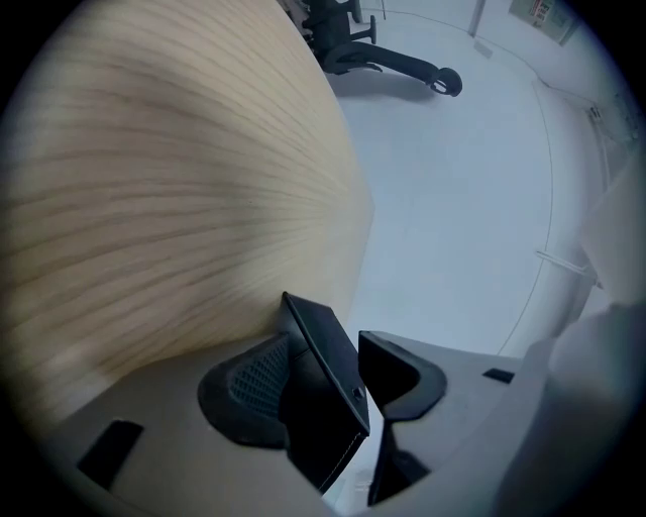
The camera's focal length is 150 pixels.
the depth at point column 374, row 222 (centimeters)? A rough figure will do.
Approximately 88 centimeters.

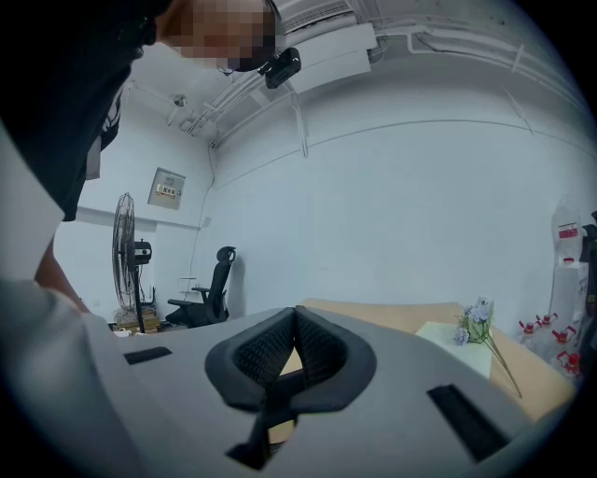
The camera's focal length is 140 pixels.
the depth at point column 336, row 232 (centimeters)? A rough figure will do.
Approximately 100 centimeters.

